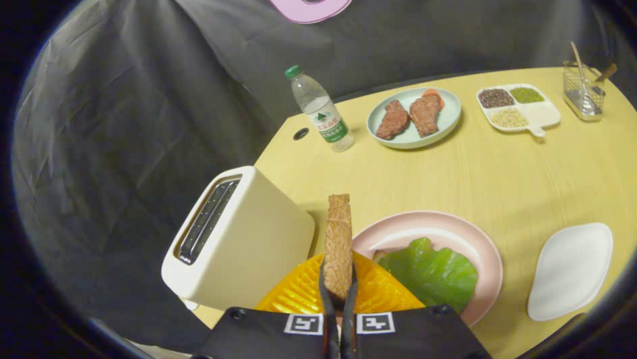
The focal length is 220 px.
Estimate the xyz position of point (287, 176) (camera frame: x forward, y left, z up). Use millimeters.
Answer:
(547, 78, 8)

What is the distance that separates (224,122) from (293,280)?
2.754 ft

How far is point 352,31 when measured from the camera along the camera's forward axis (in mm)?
499

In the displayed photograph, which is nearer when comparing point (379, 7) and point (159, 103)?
point (379, 7)

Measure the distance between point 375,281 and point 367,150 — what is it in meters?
0.38

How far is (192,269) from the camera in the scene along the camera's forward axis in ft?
0.62

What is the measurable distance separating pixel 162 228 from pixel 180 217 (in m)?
0.09

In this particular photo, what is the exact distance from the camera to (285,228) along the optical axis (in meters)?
0.30

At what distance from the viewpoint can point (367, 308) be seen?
8.1 centimetres

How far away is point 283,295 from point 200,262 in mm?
152

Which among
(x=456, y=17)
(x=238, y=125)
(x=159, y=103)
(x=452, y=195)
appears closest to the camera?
(x=452, y=195)

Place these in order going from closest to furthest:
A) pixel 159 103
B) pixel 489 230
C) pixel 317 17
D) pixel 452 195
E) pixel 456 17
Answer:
1. pixel 489 230
2. pixel 452 195
3. pixel 456 17
4. pixel 317 17
5. pixel 159 103

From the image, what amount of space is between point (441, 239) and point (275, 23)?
2.594 ft

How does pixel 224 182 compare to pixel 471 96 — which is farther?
pixel 471 96

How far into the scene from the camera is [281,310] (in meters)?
0.08

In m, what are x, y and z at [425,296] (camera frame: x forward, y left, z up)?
(0.193, -0.114, -0.154)

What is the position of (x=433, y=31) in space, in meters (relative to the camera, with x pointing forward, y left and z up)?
(0.402, -0.297, 0.456)

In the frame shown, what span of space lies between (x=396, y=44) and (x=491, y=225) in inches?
22.98

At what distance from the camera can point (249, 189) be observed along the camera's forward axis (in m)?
0.26

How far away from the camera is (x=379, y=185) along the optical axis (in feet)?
1.21

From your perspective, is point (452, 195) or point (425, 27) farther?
point (425, 27)

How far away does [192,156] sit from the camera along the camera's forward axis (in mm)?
726

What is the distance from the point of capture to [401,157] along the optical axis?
38.1 centimetres
